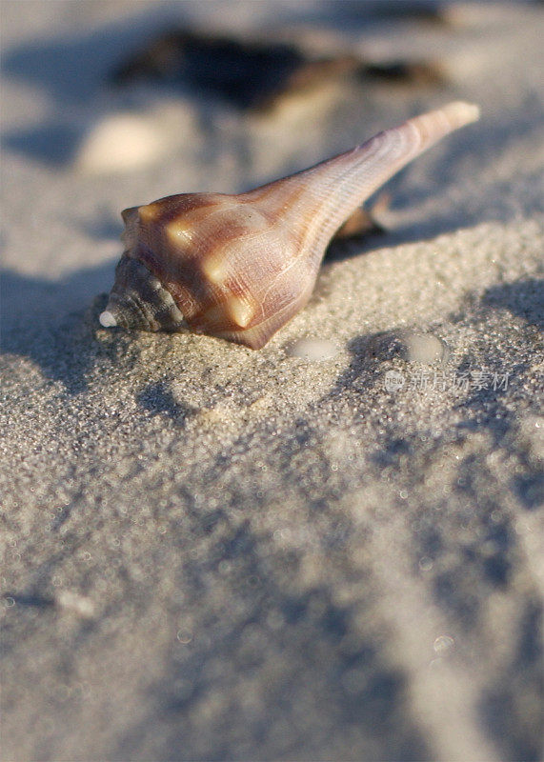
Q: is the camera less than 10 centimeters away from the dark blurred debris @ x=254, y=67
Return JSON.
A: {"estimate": false}
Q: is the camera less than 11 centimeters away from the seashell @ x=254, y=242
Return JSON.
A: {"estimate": false}
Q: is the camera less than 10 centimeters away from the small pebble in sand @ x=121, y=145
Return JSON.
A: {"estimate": false}
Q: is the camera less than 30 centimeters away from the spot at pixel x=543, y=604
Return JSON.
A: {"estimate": true}
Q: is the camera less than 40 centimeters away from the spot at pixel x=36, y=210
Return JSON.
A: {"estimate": true}
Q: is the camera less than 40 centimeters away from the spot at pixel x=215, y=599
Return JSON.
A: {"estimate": true}
